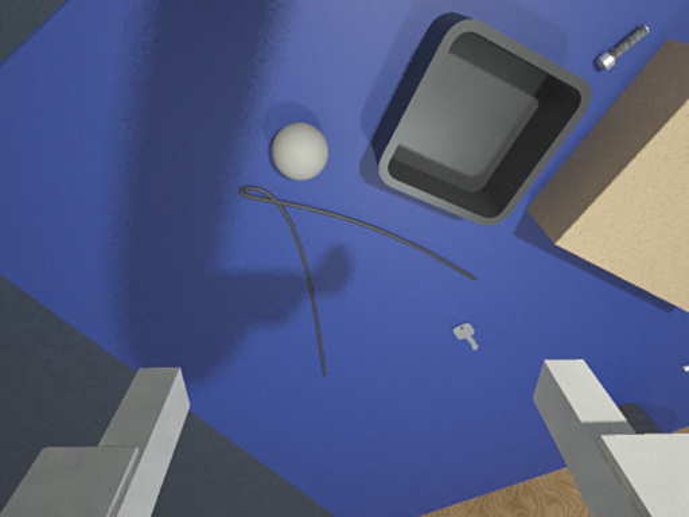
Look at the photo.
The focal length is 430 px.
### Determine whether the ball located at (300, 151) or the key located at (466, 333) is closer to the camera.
The ball

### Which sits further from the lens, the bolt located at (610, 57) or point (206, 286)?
Point (206, 286)

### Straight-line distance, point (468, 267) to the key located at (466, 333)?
9.2 cm

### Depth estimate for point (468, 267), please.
44.8 cm

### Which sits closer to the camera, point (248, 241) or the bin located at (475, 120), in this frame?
The bin located at (475, 120)

